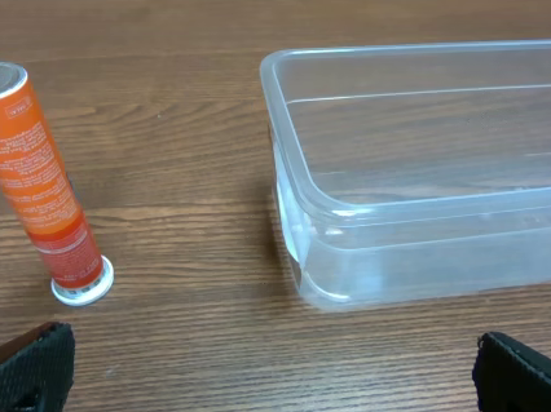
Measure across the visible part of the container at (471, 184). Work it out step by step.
Actual size: about 15.3 cm
Opposite edges: (472, 43), (482, 290)
Apparent size = sqrt((482 - 472)^2 + (290 - 43)^2) = 247 px
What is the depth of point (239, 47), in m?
0.451
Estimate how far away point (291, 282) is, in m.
0.256
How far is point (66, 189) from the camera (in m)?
0.189
